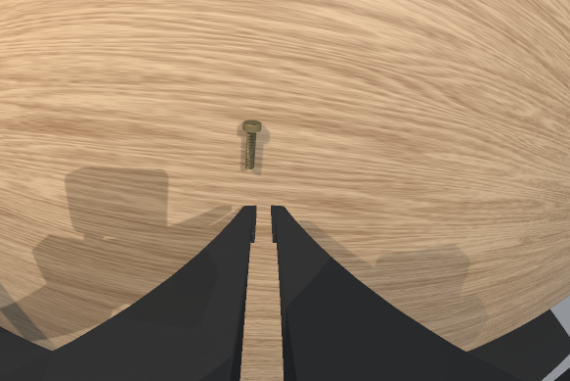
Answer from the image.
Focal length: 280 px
Which do the jaws come closer to, pixel <521, 143> or the bolt? Answer in a sentence. The closer one is the bolt.
What movement along the gripper's own three axes takes its tips to pixel <422, 90>? Answer in a sentence. Pixel <422, 90> is 9 cm right, 6 cm up and 2 cm forward.
Euclidean distance, fingertips → pixel <334, 160>? Answer in a sentence. It measures 5 cm.
